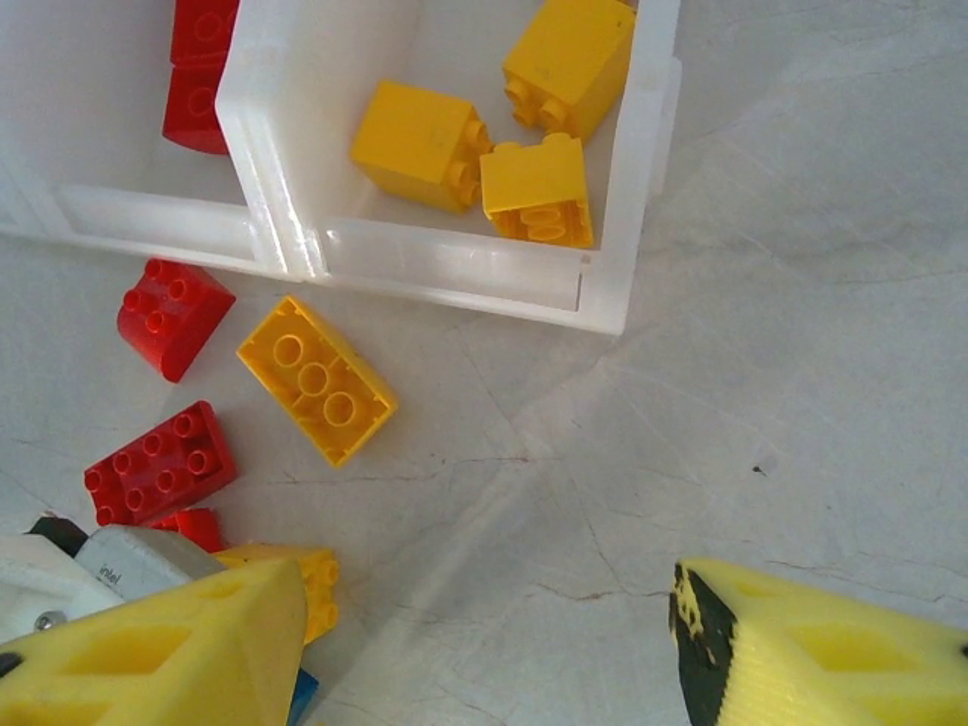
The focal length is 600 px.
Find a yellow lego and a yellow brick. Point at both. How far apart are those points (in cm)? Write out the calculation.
Yellow lego: at (338, 400), depth ≈ 22.2 cm
Yellow brick: at (536, 188), depth ≈ 18.2 cm
Offset in the image plane ≈ 9.7 cm
Depth offset = 22.2 − 18.2 = 4.0 cm
Straight-line distance = √(offset in the image plane² + depth offset²) = √(9.7² + 4.0²) = 10.5 cm
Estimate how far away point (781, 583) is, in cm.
7.9
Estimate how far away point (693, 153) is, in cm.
22.1
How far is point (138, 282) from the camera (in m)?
0.252
